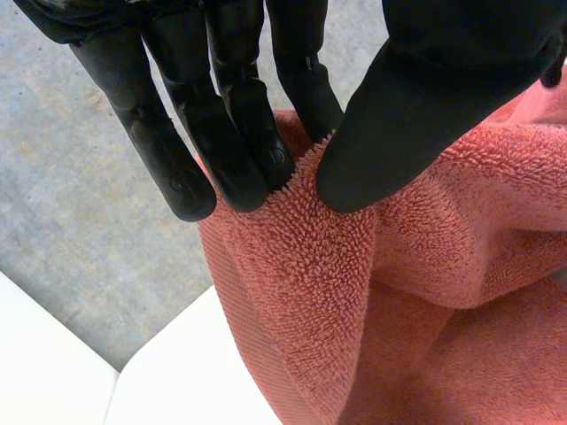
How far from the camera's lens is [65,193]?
62.3cm

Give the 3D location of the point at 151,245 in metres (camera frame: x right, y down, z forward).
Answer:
(-0.260, 0.059, 0.677)

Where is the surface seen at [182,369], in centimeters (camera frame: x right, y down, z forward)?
(-15.2, 23.1, 51.7)

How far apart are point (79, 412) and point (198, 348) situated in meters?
0.189

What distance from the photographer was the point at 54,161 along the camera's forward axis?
0.611 m

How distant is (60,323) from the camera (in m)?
0.630

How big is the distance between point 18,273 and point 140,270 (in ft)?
0.671

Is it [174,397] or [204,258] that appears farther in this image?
[204,258]

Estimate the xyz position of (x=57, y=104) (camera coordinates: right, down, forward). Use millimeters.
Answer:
(-396, -195, 601)

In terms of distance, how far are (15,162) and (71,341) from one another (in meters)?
0.328

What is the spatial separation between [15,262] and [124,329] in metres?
0.227

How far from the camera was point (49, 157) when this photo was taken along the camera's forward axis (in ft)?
1.995

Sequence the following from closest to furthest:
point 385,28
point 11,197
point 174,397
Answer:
point 174,397 → point 11,197 → point 385,28

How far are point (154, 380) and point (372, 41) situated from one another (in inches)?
30.97

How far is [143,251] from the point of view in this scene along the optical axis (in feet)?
2.210

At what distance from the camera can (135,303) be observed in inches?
26.79

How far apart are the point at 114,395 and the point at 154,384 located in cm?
11.9

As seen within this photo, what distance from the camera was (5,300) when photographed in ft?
1.818

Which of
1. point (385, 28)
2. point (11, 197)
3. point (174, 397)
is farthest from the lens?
point (385, 28)

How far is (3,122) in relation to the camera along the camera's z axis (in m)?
0.582

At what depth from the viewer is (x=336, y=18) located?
72.9 cm

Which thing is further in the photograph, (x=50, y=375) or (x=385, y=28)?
(x=385, y=28)
